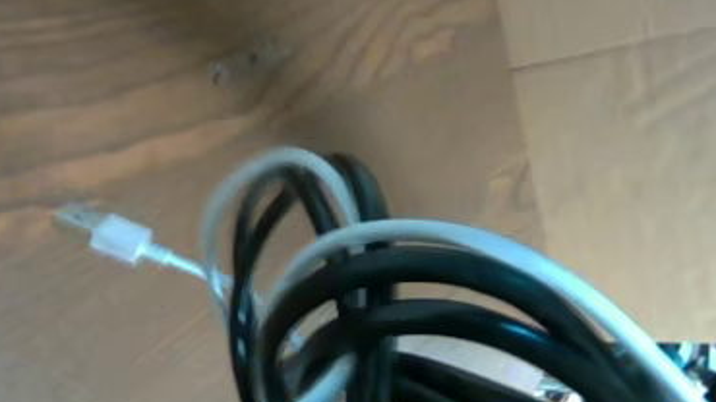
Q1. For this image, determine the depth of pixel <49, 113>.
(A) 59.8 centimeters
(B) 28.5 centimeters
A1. B

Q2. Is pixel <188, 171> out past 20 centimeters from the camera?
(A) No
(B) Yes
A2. B

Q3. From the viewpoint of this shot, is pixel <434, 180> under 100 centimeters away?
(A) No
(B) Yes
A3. B

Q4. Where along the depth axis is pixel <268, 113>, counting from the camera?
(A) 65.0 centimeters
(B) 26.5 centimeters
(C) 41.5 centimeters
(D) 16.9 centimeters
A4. C

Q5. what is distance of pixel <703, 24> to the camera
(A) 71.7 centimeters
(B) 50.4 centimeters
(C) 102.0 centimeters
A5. A

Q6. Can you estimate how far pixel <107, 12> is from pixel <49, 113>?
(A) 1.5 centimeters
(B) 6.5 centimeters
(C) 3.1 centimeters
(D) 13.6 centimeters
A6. B

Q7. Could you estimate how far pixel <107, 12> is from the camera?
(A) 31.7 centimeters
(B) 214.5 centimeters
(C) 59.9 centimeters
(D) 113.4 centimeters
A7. A

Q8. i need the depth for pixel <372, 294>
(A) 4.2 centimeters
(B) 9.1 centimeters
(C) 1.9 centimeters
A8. B

